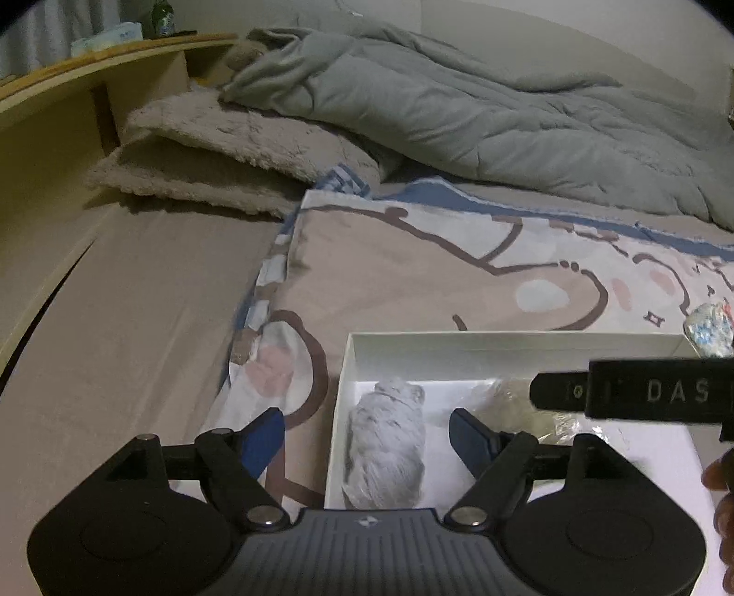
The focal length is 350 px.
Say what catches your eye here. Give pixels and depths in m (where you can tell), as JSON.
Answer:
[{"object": "pale grey lace roll", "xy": [386, 441]}, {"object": "white shallow tray", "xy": [507, 341], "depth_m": 0.232}, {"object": "wooden shelf", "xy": [66, 117]}, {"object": "grey duvet", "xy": [460, 102], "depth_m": 0.506}]

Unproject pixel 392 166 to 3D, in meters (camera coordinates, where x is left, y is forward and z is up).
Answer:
(-0.042, 0.563, 0.226)

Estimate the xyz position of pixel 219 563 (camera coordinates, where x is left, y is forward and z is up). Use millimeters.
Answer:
(25, 41, -43)

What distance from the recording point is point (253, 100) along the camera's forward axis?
0.413 m

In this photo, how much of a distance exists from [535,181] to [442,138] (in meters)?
0.187

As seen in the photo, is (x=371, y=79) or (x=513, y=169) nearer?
(x=371, y=79)

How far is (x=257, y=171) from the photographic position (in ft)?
1.475

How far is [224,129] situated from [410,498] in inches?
18.86

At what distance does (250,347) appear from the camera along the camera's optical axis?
256 mm

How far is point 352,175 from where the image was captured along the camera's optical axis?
17.80 inches

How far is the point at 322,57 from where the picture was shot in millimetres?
406

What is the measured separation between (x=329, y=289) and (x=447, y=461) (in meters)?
0.174

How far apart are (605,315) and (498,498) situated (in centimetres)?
32.8

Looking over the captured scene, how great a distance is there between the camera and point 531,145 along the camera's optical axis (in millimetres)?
522

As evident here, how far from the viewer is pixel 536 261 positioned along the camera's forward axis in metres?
0.363

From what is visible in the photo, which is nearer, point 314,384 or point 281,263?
point 314,384

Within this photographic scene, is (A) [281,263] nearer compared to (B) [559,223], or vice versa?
(A) [281,263]

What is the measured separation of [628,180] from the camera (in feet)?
1.740
